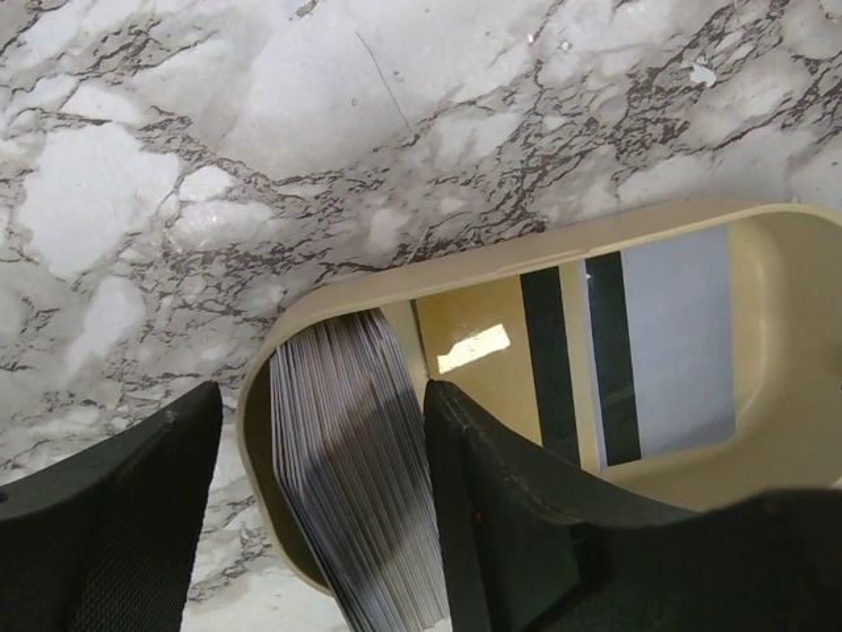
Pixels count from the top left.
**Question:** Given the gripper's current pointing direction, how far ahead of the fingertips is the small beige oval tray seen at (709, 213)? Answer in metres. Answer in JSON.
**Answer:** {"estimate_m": 0.046}

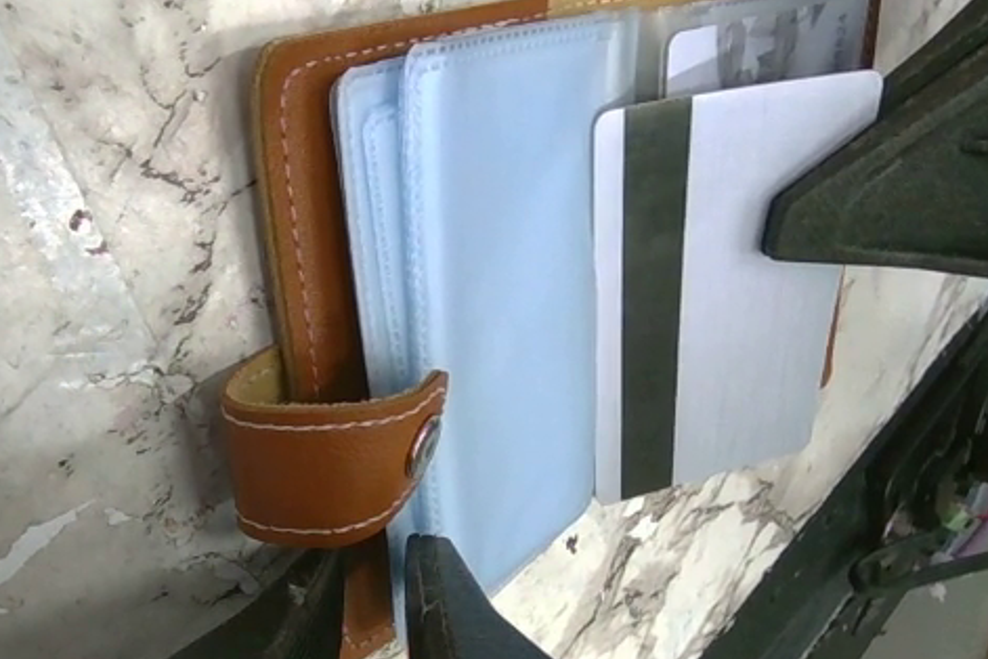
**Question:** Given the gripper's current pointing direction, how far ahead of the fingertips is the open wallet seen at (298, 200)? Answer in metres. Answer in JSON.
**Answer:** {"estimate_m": 0.019}

